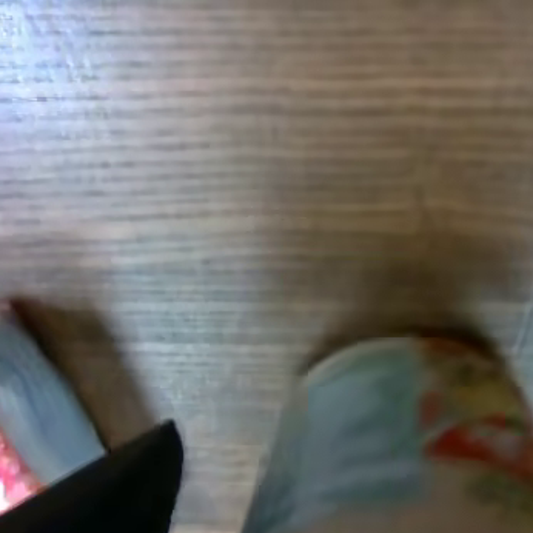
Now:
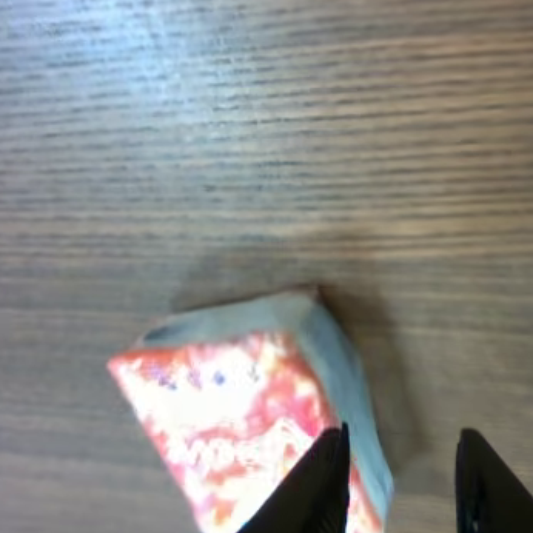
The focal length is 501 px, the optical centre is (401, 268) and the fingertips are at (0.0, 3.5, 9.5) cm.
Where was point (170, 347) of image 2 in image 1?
out of view
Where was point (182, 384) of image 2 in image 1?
out of view
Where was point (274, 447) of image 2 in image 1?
out of view
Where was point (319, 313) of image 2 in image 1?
[8, 334]
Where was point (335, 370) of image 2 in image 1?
[26, 399]
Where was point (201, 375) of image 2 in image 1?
out of view
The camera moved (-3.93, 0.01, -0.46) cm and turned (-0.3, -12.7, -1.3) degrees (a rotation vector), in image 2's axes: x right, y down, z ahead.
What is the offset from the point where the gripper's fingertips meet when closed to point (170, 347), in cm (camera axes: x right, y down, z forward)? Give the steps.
In image 1: out of view, so can't triangulate
Estimated depth ≈ 12.3 cm
Right of the camera = (x - centre x) * depth / focal length = (170 - 401) * 12.3 / 501 = -5.7 cm
Down from the camera = (y - centre y) * depth / focal length = (347 - 268) * 12.3 / 501 = 1.9 cm
Offset = (right, down, depth) - fingertips = (-5.7, 1.9, 12.3) - (0.0, 3.5, 9.5) = (-5.7, -1.6, 2.8) cm
Would the fingertips close on that exact spot? no
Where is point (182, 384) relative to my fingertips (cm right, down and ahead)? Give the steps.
In image 1: out of view, so can't triangulate
Estimated depth ≈ 12.2 cm
Right of the camera = (x - centre x) * depth / focal length = (182 - 401) * 12.2 / 501 = -5.3 cm
Down from the camera = (y - centre y) * depth / focal length = (384 - 268) * 12.2 / 501 = 2.8 cm
Offset = (right, down, depth) - fingertips = (-5.3, 2.8, 12.2) - (0.0, 3.5, 9.5) = (-5.3, -0.7, 2.7) cm
Would the fingertips close on that exact spot? no
